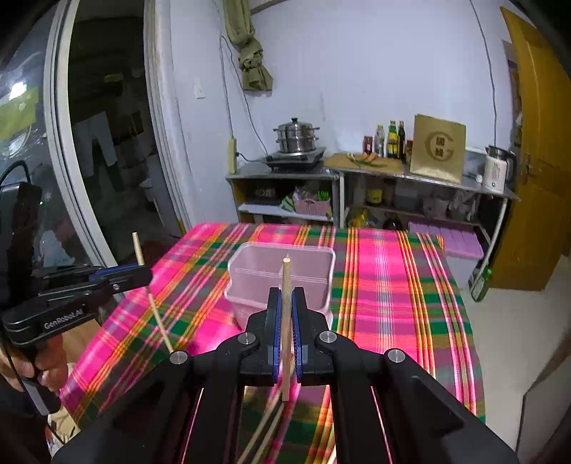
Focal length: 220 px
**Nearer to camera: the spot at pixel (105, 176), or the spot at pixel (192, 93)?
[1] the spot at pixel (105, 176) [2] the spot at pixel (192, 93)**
2

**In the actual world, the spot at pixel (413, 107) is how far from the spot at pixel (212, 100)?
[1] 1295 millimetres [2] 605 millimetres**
1

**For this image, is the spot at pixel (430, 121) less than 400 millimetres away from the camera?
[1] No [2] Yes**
1

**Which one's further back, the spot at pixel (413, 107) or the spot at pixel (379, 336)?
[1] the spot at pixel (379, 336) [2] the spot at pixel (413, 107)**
2

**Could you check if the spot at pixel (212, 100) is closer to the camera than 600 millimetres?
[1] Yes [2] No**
2

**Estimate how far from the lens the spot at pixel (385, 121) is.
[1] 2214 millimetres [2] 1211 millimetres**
2

